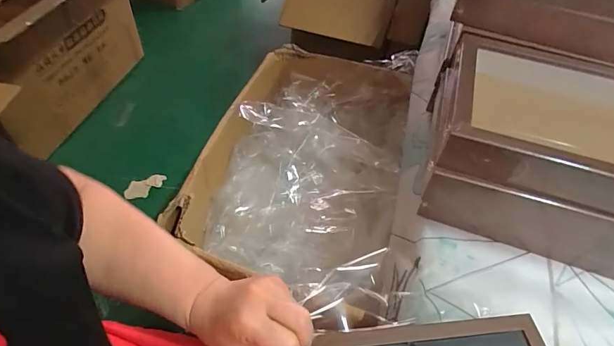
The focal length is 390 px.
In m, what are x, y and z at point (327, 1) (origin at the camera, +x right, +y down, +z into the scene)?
(0.070, -0.598, 1.381)

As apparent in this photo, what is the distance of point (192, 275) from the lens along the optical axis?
1.162 feet

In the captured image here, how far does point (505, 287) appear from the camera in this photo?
1.323 feet

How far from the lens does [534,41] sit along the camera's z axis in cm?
49.7

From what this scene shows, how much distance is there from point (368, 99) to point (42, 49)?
109.6 centimetres

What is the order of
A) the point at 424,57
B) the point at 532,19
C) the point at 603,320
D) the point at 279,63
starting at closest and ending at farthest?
the point at 603,320 < the point at 532,19 < the point at 424,57 < the point at 279,63

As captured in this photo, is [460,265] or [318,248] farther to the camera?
[318,248]

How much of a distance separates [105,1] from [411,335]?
63.02 inches

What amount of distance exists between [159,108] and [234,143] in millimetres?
993

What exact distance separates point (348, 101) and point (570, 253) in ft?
1.549

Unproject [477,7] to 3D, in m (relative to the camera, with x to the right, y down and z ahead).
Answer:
(0.210, -0.204, 0.487)

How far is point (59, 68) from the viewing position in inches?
52.36

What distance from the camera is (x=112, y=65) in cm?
160.8

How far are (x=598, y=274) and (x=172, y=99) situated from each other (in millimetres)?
1493

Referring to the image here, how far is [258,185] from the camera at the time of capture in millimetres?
680

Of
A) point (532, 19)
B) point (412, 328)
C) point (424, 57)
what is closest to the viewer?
point (412, 328)

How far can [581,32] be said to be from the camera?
1.552 feet

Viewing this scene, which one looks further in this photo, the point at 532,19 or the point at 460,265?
the point at 532,19

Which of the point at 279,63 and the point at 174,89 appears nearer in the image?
the point at 279,63

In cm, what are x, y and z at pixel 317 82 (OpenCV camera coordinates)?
(2.4, -19.7, 85.5)

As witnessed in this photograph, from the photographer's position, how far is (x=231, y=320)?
0.299 metres

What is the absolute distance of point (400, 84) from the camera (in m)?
0.799

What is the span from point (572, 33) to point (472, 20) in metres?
0.115
